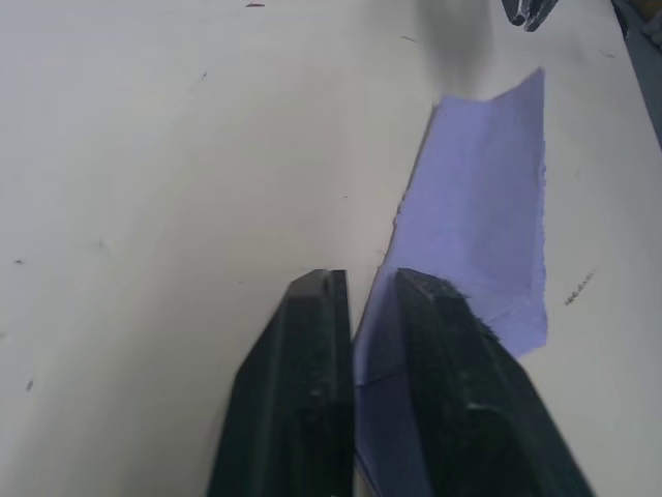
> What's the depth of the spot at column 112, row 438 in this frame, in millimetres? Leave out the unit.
80
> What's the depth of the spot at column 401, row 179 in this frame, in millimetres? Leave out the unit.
125
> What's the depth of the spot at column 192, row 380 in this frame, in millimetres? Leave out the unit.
87
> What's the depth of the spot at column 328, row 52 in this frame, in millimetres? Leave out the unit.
152
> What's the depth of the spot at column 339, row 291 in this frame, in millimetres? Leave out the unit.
88
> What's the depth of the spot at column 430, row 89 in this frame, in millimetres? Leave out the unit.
153
